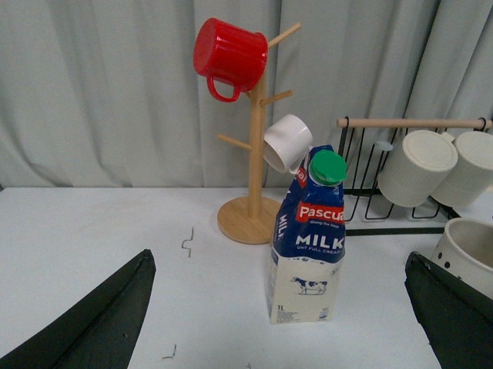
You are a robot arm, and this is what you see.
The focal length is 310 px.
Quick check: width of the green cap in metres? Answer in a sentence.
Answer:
Measured across, the green cap comes to 0.031 meters.
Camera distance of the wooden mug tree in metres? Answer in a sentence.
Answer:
The image puts the wooden mug tree at a depth of 0.523 meters.
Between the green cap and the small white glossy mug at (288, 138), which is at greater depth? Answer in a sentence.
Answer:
Comparing the small white glossy mug at (288, 138) and the green cap, the more distant object is the small white glossy mug.
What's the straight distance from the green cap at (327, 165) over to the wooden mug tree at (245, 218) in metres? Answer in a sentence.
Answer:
A straight line from the green cap at (327, 165) to the wooden mug tree at (245, 218) would be 0.276 meters long.
